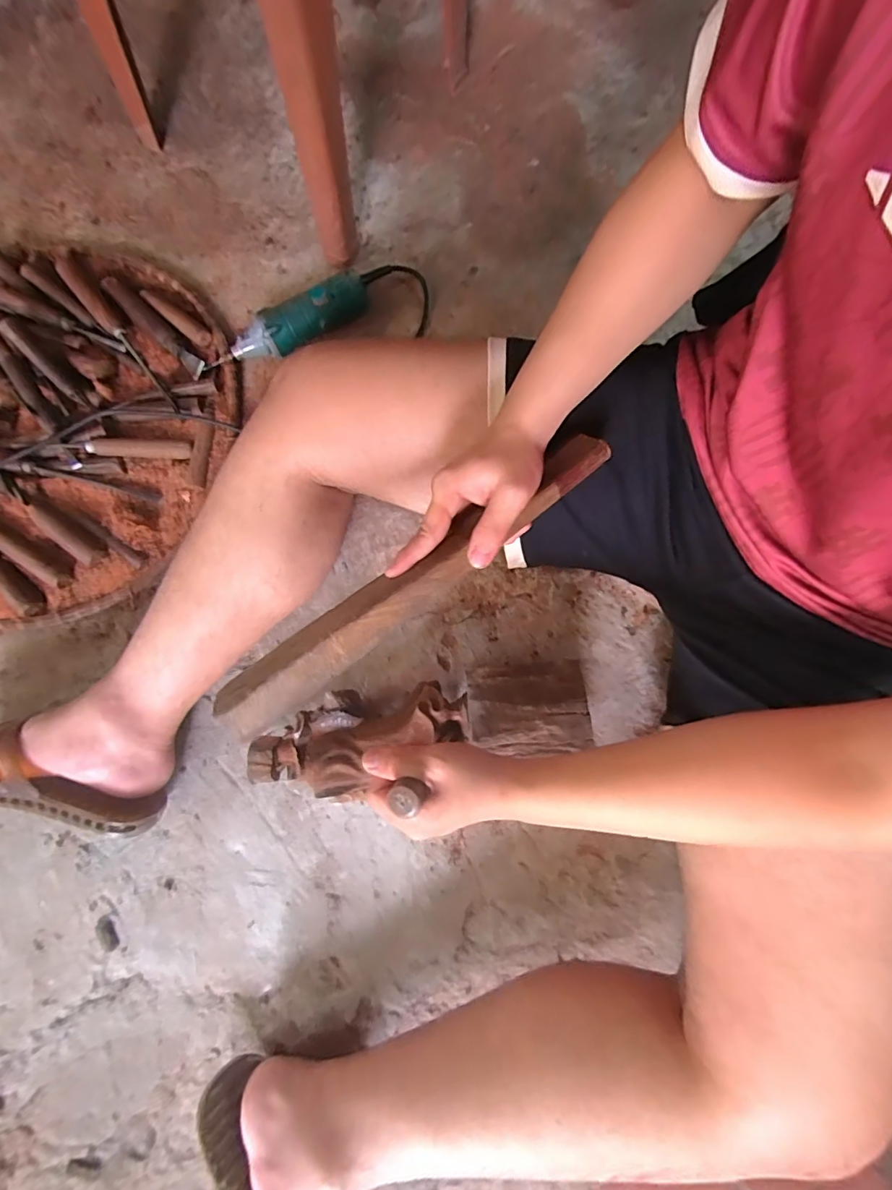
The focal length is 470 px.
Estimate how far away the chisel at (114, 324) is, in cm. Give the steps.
Edge pixels: (58, 253), (176, 410)
Real size ≈ 24.8 cm
Size in the image = √((176 - 58)² + (410 - 253)²) = 196 px
Distance from the camera = focal length · real size / size in the image = 470 · 24.8 / 196 = 59.5 cm
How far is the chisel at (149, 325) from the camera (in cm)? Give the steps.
Edge pixels: (102, 278), (203, 369)
Real size ≈ 17.3 cm
Size in the image = √((203 - 102)² + (369 - 278)²) = 136 px
Distance from the camera = focal length · real size / size in the image = 470 · 17.3 / 136 = 59.8 cm
